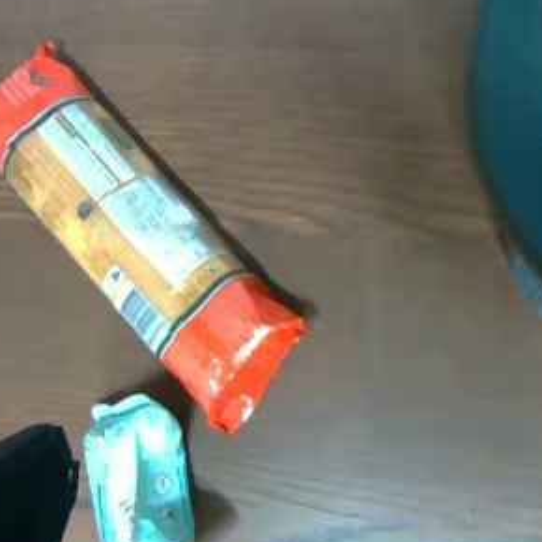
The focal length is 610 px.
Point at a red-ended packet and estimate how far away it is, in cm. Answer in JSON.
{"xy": [202, 313], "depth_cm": 37.5}
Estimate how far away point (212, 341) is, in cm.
36.9
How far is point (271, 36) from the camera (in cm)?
46.3
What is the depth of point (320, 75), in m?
0.452
